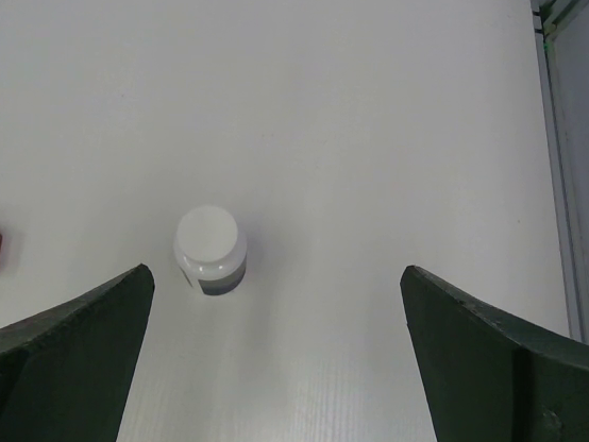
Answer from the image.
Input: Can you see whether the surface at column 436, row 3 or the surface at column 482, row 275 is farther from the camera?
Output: the surface at column 436, row 3
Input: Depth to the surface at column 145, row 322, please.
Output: 141 mm
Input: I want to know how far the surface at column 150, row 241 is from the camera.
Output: 345 mm
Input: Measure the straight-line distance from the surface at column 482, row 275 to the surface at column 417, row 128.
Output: 156 mm
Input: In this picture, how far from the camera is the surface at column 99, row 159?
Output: 365 mm
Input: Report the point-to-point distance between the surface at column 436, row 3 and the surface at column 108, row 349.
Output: 520 mm
